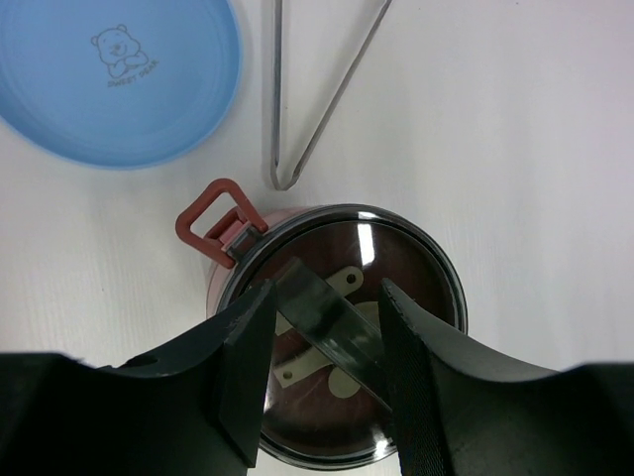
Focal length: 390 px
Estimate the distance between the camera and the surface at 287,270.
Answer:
17.6 centimeters
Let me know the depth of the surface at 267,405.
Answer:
19.2 centimeters
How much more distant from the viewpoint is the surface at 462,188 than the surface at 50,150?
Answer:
13.7 centimeters
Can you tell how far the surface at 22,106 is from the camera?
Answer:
29.5 centimeters
